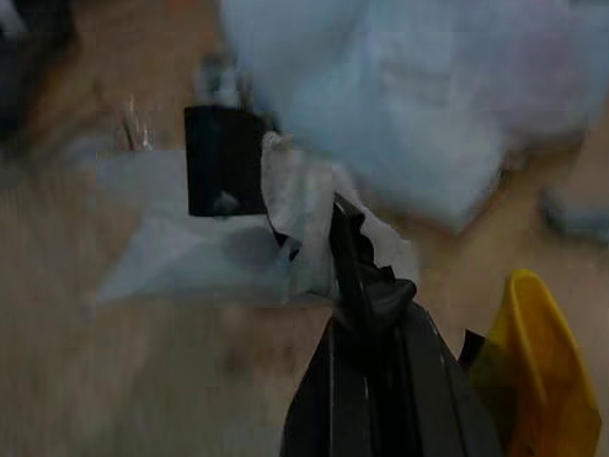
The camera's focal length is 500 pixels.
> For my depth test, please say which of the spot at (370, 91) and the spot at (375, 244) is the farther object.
The spot at (370, 91)
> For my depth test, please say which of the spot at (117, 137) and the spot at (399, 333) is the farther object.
The spot at (117, 137)
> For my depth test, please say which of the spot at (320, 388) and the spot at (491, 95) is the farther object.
The spot at (491, 95)
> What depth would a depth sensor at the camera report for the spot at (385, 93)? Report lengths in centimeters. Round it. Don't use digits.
Twenty centimetres
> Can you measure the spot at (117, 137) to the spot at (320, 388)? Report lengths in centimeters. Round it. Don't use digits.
Twenty-four centimetres
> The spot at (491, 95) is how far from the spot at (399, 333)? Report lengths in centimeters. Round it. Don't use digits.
Fifteen centimetres
